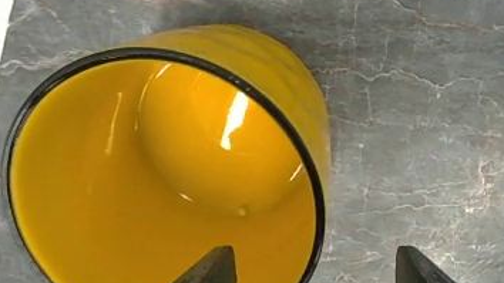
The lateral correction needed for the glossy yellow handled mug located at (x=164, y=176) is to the left.
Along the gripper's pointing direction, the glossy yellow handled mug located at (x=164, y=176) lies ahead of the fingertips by 0.068 metres.
